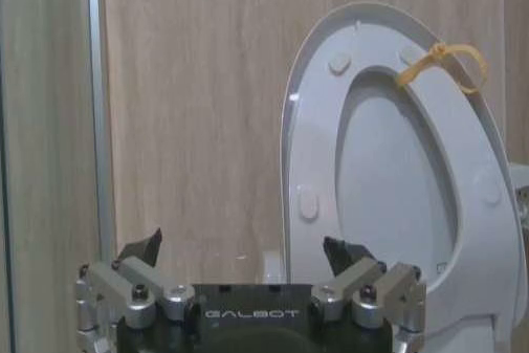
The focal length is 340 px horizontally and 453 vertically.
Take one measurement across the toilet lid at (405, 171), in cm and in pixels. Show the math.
Actual span ≈ 36.8 cm
Edges: (282, 176), (505, 168)
Span in pixels = √((505 - 282)² + (176 - 168)²) = 223 px
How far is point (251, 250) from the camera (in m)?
0.908
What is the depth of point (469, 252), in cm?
54.2
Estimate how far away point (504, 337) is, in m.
0.550
